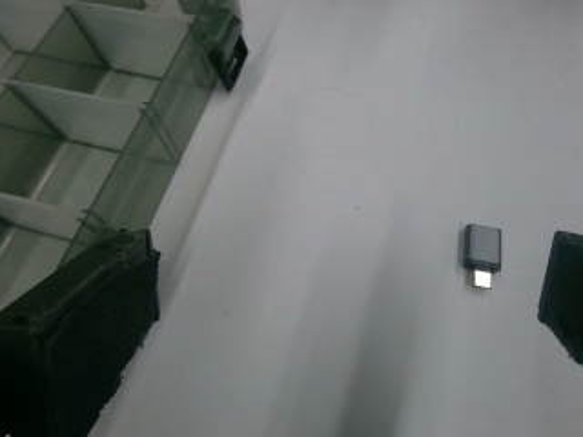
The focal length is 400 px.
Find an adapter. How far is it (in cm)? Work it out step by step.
Location: (483, 235)
Edges: (481, 226), (481, 286)
Apparent span = 286 - 226 = 60 px
Actual span ≈ 2.5 cm
Distance from the camera = focal length × actual span / apparent span = 400 × 2.5 / 60 = 16.7 cm
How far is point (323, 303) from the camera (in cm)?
16.6
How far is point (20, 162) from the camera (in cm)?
17.7
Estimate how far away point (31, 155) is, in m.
0.182
